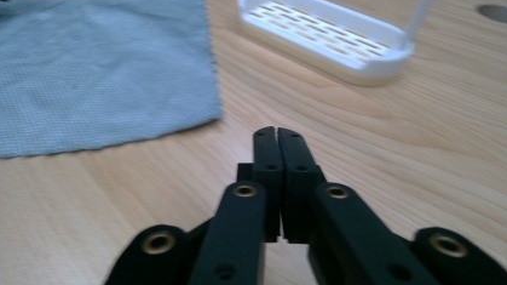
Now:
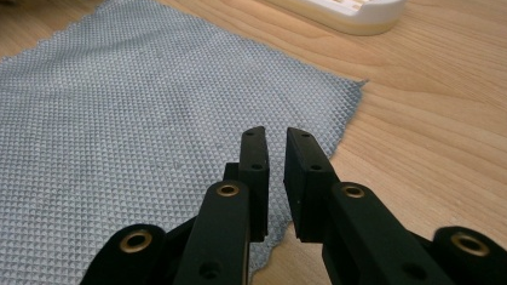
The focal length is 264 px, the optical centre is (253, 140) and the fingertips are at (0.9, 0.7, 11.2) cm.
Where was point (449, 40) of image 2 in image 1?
[450, 95]
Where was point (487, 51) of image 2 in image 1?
[486, 108]
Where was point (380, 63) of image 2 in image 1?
[386, 116]
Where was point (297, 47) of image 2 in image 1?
[305, 97]
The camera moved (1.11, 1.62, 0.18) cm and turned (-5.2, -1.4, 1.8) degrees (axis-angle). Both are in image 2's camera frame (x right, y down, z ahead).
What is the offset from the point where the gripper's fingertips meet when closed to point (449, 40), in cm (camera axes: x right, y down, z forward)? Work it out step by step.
In image 1: (450, 95)
Lens distortion: small
Without the rotation = (450, 95) rotated by (5.2, 1.4, -1.8) degrees = (463, 62)
Parallax in y = 62 - 40 = 22 px
Pixels from centre = 62 - 140 = -78 px
Depth = (focal length * move down - pixels from centre * move ahead) / parallax = (264 * 1.62 - (-78) * 0.18) / 22 = (427.68 - (-14.04)) / 22 = 441.72 / 22 = 20.1 cm
Right of the camera ~ 15.1 cm
Down from the camera ~ -7.7 cm
From the fingertips = (right, down, depth) - fingertips = (15.1, -7.7, 20.1) - (0.9, 0.7, 11.2) = (14.2, -8.4, 8.9) cm
If I closed now, would that point be between the fingertips? no
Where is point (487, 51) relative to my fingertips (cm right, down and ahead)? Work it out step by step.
In image 1: (486, 108)
Lens distortion: small
Without the rotation = (486, 108) rotated by (5.2, 1.4, -1.8) degrees = (500, 75)
Parallax in y = 75 - 51 = 24 px
Pixels from centre = 75 - 140 = -65 px
Depth = (focal length * move down - pixels from centre * move ahead) / parallax = (264 * 1.62 - (-65) * 0.18) / 24 = (427.68 - (-11.7)) / 24 = 439.38 / 24 = 18.3 cm
Right of the camera = (x - centre x) * depth / focal length = (487 - 253) * 18.3 / 264 = 16.2 cm
Down from the camera = (y - centre y) * depth / focal length = (51 - 140) * 18.3 / 264 = -6.2 cm
From the fingertips = (right, down, depth) - fingertips = (16.2, -6.2, 18.3) - (0.9, 0.7, 11.2) = (15.3, -6.9, 7.1) cm
If I closed now, would that point be between the fingertips? no
